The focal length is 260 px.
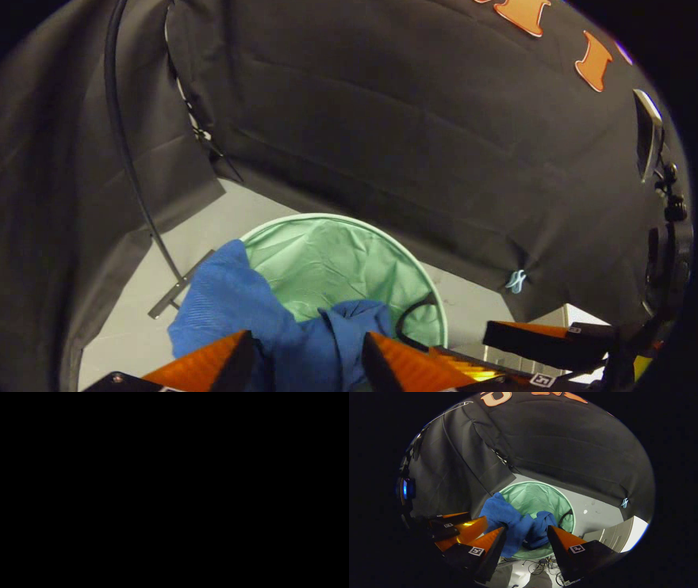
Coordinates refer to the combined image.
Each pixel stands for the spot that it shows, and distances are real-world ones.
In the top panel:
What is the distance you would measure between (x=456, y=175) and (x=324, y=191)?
1.448 ft

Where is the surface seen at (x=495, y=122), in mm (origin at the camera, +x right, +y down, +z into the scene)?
(410, -243, 595)

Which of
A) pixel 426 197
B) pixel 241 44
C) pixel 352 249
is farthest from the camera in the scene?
pixel 426 197

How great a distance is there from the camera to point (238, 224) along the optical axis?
0.819m

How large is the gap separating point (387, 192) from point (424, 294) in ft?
1.516

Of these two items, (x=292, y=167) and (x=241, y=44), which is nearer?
(x=241, y=44)

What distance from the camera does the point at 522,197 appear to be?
2.344ft

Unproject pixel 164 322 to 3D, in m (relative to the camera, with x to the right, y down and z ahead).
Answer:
(-0.573, 0.440, 0.543)

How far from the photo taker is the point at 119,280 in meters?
0.545

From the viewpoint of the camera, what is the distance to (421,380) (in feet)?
0.265

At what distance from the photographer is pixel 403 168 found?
0.755 meters

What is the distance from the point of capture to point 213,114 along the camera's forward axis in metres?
0.741

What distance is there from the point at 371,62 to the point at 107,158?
0.772 metres

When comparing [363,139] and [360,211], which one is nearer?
[363,139]

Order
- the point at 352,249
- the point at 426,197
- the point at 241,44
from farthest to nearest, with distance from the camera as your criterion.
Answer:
the point at 426,197, the point at 241,44, the point at 352,249

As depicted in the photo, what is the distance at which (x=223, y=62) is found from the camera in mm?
607

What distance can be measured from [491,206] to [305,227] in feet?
2.182

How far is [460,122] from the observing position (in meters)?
0.623

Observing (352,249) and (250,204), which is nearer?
(352,249)

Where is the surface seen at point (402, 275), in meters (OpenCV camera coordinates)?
(0.101, 0.162, 0.435)

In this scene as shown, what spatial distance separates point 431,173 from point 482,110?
0.272 meters

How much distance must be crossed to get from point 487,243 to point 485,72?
689mm

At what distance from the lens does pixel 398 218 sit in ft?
2.923
